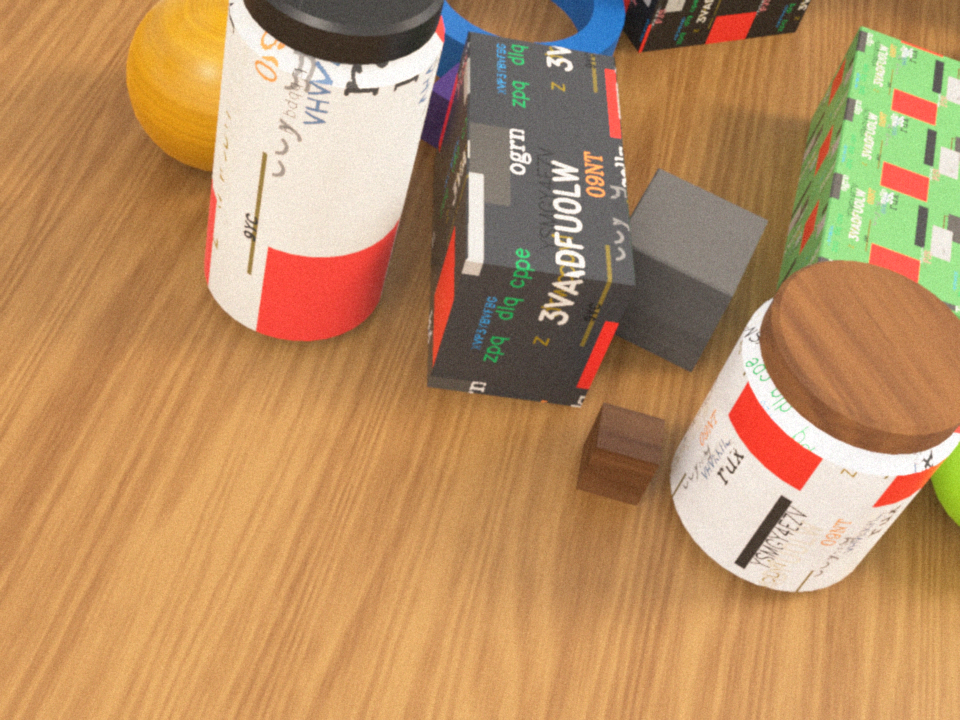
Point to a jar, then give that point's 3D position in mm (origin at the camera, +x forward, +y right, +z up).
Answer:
(821, 425), at (440, 107, -20)

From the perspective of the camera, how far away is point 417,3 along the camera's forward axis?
43.1cm

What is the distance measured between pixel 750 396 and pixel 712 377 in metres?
0.11

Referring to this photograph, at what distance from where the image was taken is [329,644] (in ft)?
1.50

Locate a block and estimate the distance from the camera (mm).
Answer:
[684, 267], 532 mm

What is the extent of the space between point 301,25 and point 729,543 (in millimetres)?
229

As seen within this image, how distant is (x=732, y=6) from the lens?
2.260 feet

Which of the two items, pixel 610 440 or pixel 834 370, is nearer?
pixel 834 370

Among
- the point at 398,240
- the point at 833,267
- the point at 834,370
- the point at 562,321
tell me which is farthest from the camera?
the point at 398,240

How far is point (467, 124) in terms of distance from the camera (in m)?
0.52

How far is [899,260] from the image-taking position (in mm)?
546

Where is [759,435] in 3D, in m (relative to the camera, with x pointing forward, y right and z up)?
(0.458, 0.091, -0.025)

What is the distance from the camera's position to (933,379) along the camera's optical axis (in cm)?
44.8

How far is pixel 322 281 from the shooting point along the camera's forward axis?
50.1cm

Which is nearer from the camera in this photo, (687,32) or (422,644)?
(422,644)

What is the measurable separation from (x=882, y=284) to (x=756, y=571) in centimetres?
10.9

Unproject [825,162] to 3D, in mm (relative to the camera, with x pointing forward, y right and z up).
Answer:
(600, 147, 84)

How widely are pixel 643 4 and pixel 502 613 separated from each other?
33.0cm

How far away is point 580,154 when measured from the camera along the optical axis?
1.712 ft
